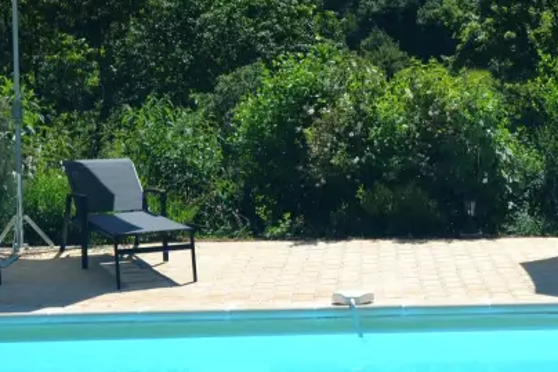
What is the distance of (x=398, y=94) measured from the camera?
9.41 meters

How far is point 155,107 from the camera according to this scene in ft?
38.1

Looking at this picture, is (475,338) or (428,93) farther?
(428,93)

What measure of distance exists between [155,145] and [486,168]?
3.00 meters

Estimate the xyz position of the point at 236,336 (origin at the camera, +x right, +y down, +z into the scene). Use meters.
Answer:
(-0.21, 0.77, 6.23)

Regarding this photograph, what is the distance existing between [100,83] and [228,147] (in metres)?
13.9

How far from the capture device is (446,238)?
28.9 feet

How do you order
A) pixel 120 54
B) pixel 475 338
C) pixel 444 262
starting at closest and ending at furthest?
1. pixel 475 338
2. pixel 444 262
3. pixel 120 54

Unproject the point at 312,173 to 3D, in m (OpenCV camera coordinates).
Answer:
(0.27, -0.10, 9.29)

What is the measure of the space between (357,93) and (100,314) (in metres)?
3.81

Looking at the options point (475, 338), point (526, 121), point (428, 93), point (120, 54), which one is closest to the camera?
point (475, 338)

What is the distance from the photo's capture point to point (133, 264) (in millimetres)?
7925

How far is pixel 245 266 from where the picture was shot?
775 cm

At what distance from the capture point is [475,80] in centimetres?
958

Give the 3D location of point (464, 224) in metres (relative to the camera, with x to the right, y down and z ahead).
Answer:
(1.43, 0.30, 9.13)

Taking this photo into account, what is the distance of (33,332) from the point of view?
247 inches

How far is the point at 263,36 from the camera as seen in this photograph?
28.0 meters

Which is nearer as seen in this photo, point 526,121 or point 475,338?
point 475,338

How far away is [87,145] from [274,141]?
3.03 m

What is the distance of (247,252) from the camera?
27.4 feet

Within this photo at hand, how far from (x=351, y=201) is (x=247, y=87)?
9601 millimetres

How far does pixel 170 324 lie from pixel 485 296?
170 cm
